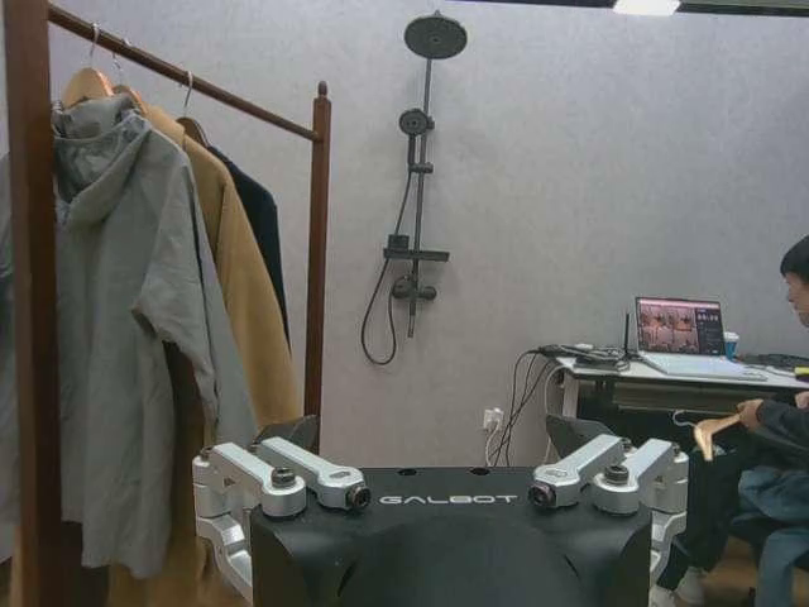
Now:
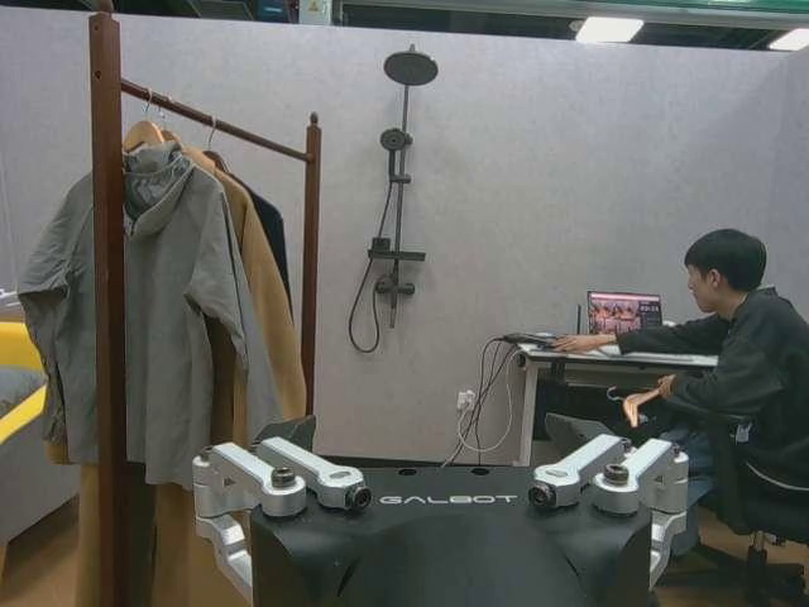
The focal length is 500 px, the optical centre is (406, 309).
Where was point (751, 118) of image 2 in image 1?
out of view
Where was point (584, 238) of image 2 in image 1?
[630, 236]
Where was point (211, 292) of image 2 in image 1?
[167, 308]
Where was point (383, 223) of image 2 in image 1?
[401, 218]
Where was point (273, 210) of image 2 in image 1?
[263, 194]
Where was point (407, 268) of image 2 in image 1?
[428, 270]
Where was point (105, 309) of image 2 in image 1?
[27, 327]
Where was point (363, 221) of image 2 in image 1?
[378, 217]
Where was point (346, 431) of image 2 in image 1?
[358, 452]
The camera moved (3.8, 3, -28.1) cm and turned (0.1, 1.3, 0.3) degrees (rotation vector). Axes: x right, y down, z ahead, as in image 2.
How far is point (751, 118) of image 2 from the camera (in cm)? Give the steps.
Match in image 1: out of view, so can't triangulate
Depth by eye ≈ 235.9 cm
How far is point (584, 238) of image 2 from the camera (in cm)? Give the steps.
Match in image 1: (630, 236)
Lens distortion: small
With the camera's turn undone = (630, 236) rotated by (-0.1, -1.3, -0.3) degrees = (616, 236)
Shift in x = 616 - 584 = 32 px
Pixels from centre = 616 - 406 = 210 px
Depth = (focal length × move right - pixels from centre × move ahead) / shift = (500 × 3.8 - 210 × (-28.1)) / 32 = (1900 - (-5901)) / 32 = 7801 / 32 = 243.8 cm
